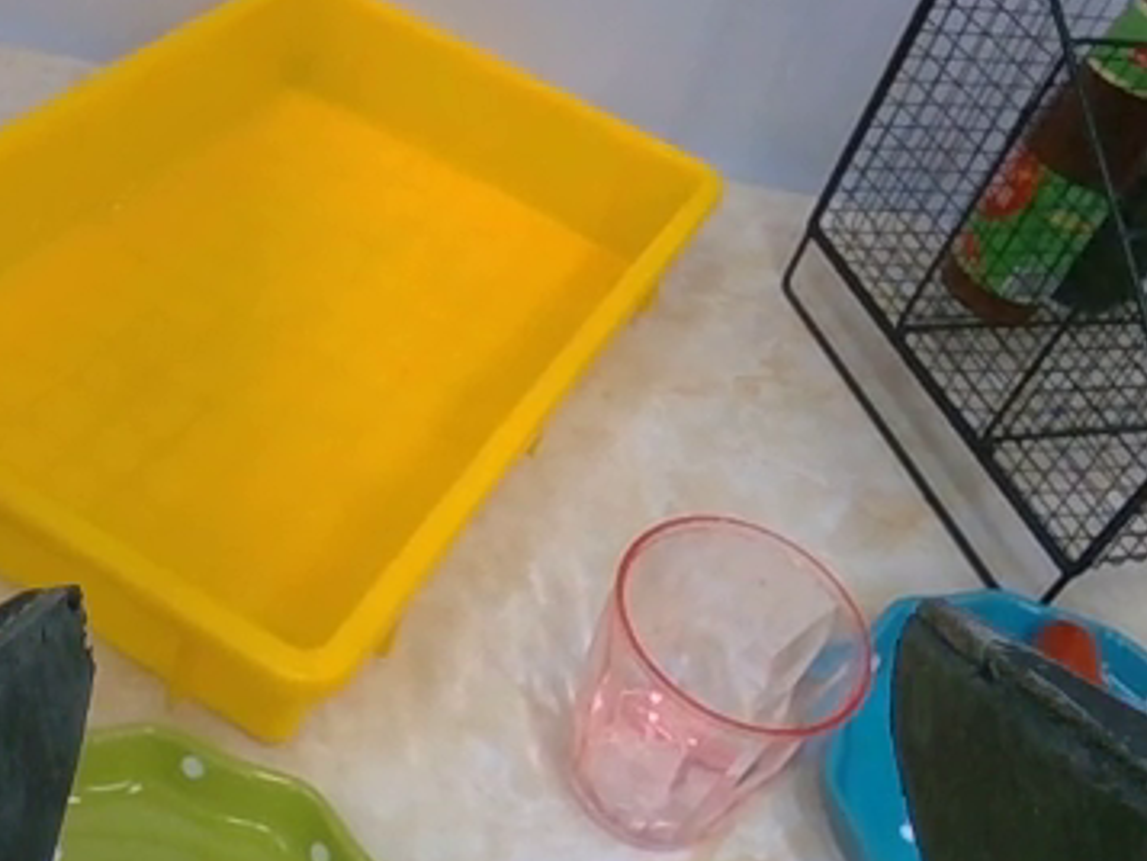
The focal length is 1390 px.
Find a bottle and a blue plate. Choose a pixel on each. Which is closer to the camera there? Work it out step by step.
Bottle: pixel (1045, 210), depth ≈ 63.8 cm
Blue plate: pixel (875, 840), depth ≈ 47.5 cm
Compare the depths: 47.5 < 63.8
Closer: blue plate
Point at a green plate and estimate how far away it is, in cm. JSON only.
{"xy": [200, 836], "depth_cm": 41.9}
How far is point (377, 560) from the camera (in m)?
0.522
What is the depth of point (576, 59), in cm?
75.4
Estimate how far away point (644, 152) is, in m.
0.666
